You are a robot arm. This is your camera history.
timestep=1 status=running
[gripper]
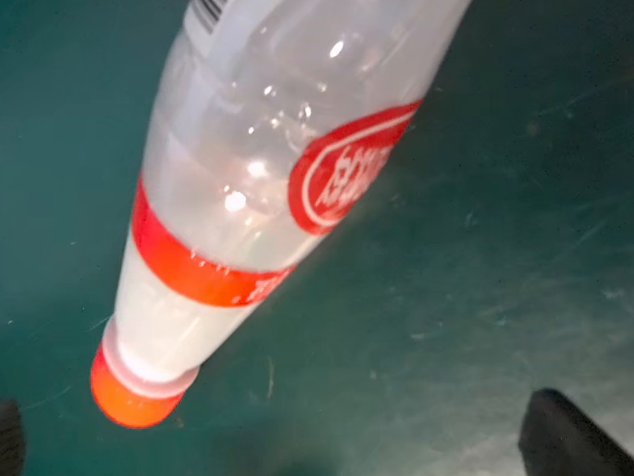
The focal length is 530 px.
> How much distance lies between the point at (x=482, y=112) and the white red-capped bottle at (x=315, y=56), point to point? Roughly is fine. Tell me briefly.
Looks like 0.06 m.
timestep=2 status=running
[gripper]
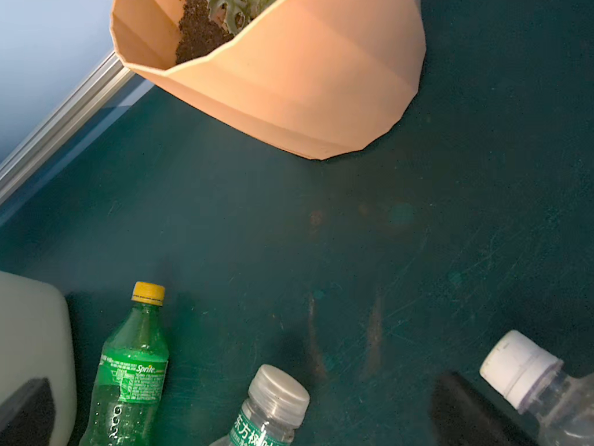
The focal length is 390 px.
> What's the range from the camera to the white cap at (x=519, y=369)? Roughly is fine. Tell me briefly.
Its depth is about 0.22 m.
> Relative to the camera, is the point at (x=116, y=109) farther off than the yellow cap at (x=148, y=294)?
Yes.
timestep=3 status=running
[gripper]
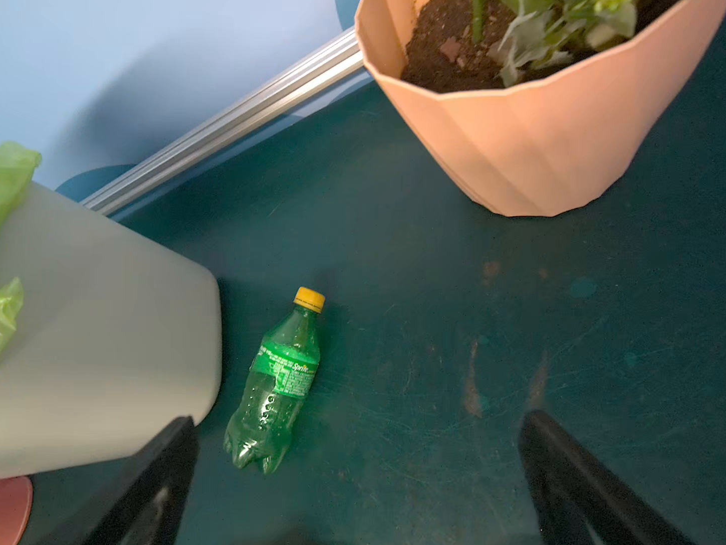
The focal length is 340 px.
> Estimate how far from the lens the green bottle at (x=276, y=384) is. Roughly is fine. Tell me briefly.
Roughly 0.32 m from the viewpoint.
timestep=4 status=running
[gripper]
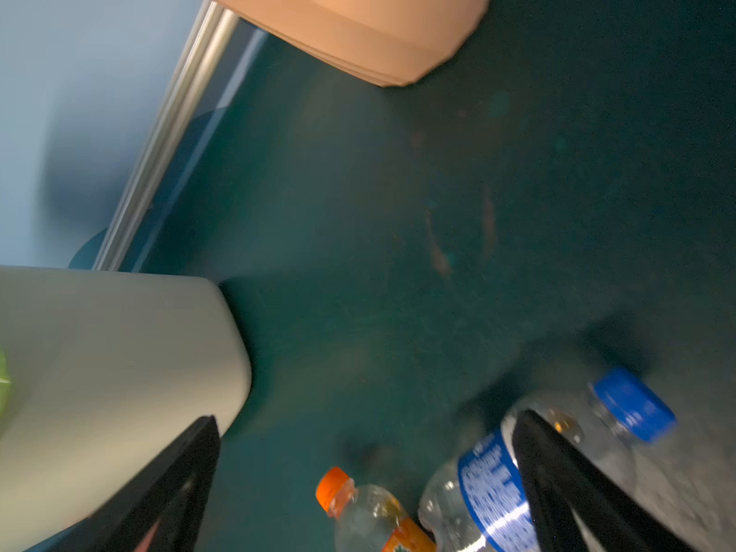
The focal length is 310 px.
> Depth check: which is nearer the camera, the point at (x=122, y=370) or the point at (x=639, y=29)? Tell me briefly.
It looks like the point at (x=639, y=29) is nearer.
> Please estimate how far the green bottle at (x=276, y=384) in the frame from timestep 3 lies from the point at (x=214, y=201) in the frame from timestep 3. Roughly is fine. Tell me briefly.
Approximately 0.35 m.
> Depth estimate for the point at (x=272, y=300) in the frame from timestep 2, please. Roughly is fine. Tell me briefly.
The depth is 0.34 m.
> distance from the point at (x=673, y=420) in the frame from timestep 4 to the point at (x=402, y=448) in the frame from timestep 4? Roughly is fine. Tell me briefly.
I'd say 0.19 m.
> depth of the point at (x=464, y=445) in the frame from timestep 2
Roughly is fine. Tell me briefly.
Approximately 0.09 m.
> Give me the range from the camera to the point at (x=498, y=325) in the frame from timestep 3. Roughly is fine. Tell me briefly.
Its depth is about 0.30 m.
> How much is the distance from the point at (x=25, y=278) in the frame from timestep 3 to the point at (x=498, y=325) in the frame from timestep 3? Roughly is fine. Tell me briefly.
roughly 0.37 m
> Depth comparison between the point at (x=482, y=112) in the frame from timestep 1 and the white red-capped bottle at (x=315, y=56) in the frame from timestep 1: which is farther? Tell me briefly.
The point at (x=482, y=112) in the frame from timestep 1 is further.
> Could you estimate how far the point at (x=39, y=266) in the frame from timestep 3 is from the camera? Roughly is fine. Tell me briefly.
Maybe 0.25 m.
